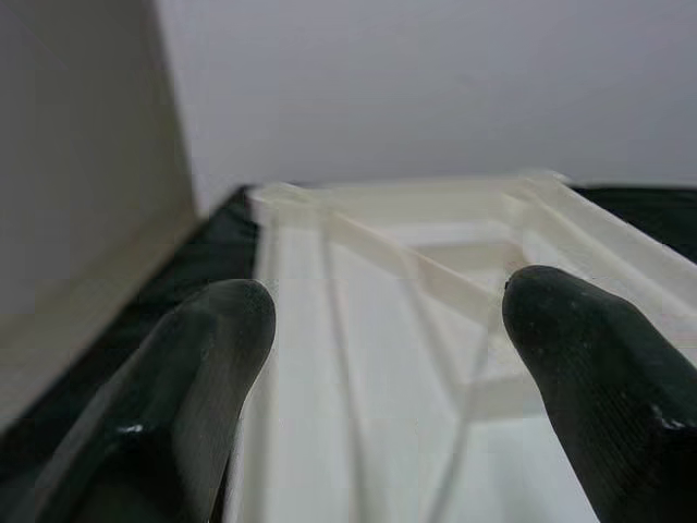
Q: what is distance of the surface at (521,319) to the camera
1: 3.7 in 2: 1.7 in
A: 1
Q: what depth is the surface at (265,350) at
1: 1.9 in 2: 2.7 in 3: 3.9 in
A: 3
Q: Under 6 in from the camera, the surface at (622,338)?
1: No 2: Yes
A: 2
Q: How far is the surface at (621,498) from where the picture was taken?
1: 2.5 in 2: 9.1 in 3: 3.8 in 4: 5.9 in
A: 1
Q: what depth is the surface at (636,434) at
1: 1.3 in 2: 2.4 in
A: 2
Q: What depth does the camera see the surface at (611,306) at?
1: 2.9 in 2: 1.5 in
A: 1
